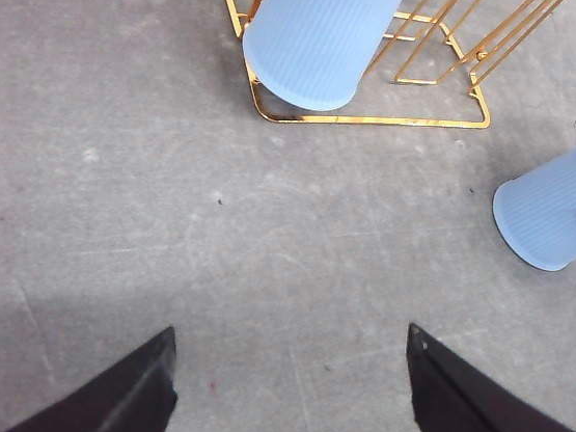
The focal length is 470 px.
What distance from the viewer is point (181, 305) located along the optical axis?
26.5 centimetres

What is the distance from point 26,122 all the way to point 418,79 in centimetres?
32.1

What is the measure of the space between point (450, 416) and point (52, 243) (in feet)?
0.75

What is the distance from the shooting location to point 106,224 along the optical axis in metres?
0.27

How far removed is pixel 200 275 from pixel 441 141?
246mm

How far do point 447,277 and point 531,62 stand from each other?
1.031 ft

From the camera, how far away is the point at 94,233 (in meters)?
0.27

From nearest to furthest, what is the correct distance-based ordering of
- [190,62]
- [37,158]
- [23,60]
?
[37,158] → [23,60] → [190,62]

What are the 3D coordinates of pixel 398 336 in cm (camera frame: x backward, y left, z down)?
(-30.6, -7.2, 7.9)

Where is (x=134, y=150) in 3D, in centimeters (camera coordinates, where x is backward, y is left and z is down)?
(-29.9, 9.6, -4.1)

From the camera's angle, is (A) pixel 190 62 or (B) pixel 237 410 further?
(A) pixel 190 62

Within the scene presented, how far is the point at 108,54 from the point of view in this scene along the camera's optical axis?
32.4 centimetres

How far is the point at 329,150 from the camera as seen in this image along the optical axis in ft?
1.18

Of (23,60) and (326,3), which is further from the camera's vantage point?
(23,60)

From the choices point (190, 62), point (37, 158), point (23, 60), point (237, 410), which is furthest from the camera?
point (190, 62)

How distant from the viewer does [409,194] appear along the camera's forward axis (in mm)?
367

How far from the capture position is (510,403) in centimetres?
8.7

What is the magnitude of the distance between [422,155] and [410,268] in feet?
0.35

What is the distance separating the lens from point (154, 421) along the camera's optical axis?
0.344 feet

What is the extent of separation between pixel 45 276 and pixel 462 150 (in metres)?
0.34

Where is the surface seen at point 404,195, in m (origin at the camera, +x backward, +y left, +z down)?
(-0.365, -0.090, -0.016)

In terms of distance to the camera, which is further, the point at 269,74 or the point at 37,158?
the point at 269,74

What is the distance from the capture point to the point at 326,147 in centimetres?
35.8
